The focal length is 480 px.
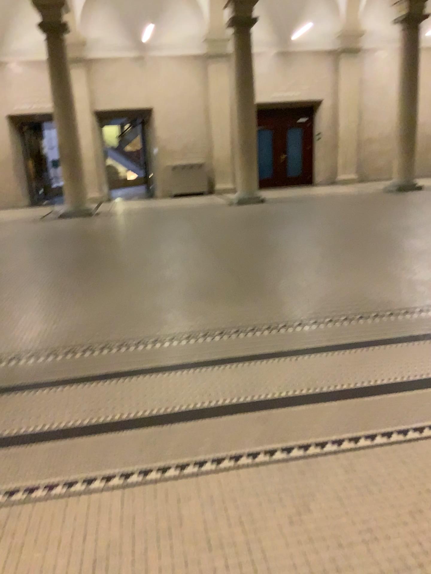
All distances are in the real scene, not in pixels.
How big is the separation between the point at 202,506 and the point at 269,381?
3.66 ft

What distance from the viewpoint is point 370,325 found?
3543 mm

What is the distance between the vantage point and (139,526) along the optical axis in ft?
5.87

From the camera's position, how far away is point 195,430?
7.76 feet

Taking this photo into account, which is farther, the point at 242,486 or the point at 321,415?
the point at 321,415

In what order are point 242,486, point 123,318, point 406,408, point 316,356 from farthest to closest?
point 123,318 > point 316,356 > point 406,408 > point 242,486

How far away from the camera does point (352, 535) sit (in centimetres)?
169

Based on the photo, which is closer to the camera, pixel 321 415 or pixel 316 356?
pixel 321 415

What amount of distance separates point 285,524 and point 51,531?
0.86m

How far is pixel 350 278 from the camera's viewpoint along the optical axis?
4785mm

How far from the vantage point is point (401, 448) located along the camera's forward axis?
2113 millimetres

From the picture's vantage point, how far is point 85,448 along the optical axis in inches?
87.8

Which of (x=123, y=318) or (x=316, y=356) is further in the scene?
(x=123, y=318)

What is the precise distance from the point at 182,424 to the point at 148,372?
69 cm

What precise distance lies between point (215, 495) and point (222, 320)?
215cm

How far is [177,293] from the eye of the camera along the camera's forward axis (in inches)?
183

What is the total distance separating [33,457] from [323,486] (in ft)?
4.21

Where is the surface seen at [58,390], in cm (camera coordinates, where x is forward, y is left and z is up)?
(288, 94, -66)

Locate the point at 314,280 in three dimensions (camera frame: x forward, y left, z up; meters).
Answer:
(4.83, -1.01, 0.00)

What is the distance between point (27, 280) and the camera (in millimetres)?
4941

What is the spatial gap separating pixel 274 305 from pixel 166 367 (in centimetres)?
151

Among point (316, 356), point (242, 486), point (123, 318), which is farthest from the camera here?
point (123, 318)

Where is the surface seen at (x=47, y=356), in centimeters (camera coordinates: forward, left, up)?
(333, 117, -53)
